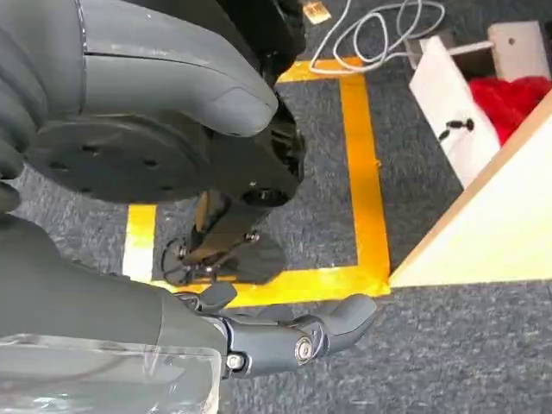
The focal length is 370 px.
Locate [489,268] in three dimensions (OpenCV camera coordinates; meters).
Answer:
(0.337, 0.097, 0.583)

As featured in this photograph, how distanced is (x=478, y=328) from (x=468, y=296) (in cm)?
5.6

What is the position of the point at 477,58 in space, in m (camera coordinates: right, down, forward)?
(0.413, -0.305, 0.760)

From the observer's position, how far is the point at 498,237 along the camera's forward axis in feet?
1.457

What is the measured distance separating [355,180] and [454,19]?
1.773ft

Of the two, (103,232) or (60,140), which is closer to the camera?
(60,140)

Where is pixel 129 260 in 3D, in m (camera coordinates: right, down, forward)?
(-0.278, 0.103, 0.708)

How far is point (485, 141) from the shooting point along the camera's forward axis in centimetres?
65.2

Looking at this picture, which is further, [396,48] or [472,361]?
[396,48]

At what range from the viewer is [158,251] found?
71.8 centimetres

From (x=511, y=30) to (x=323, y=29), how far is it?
416mm

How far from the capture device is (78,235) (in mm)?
725

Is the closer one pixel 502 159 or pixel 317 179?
pixel 502 159

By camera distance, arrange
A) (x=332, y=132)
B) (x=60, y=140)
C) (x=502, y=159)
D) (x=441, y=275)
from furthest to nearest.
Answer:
(x=332, y=132), (x=441, y=275), (x=502, y=159), (x=60, y=140)

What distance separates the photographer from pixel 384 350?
638 millimetres

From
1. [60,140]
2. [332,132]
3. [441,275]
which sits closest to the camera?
[60,140]

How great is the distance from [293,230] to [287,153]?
396 millimetres

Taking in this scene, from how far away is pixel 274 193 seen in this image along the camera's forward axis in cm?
37.0

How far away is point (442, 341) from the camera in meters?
0.641

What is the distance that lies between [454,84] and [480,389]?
538 millimetres

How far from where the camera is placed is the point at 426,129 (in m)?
0.827

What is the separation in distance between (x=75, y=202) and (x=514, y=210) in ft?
2.454

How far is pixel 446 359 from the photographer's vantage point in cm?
62.9
